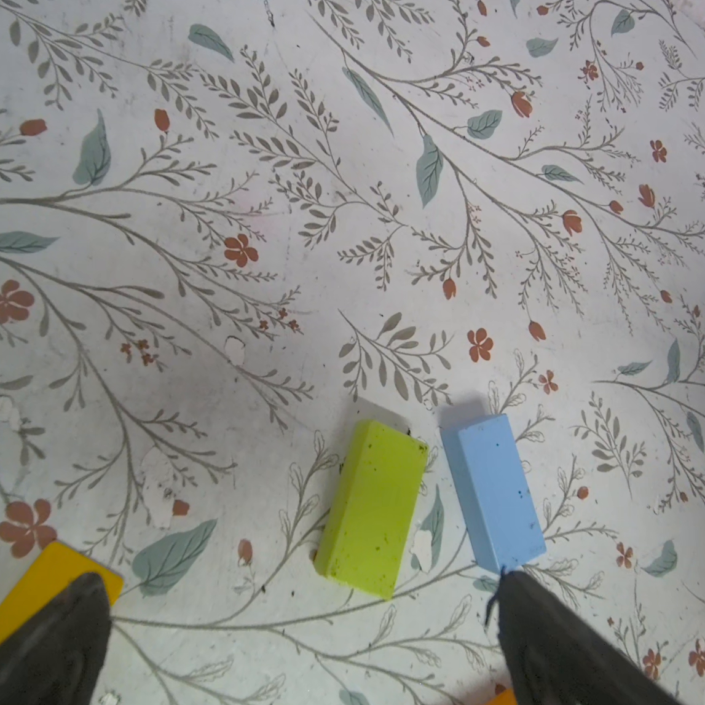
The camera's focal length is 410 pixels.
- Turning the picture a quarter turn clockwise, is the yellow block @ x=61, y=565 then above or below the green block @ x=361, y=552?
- above
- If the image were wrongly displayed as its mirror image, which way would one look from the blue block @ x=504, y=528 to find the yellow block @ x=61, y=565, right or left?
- right
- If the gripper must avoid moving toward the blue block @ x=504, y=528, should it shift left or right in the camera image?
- left
